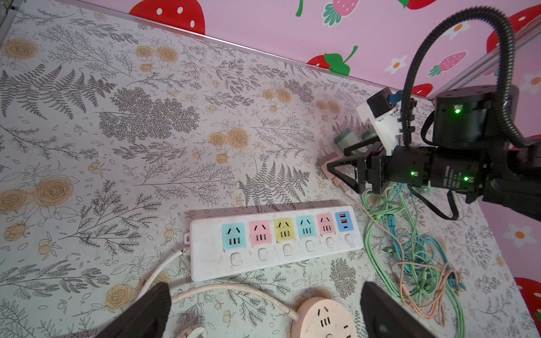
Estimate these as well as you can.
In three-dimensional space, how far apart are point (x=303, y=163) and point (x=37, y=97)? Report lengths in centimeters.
Approximately 45.4 cm.

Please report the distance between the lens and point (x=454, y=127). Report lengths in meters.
Approximately 0.248 m.

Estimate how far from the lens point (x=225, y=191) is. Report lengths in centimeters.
Around 34.6 cm.

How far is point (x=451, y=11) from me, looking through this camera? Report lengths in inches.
The camera is 20.8 in from point (x=451, y=11).

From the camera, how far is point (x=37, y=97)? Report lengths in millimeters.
It's roughly 301 mm from the lens.

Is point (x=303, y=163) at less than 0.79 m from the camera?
yes

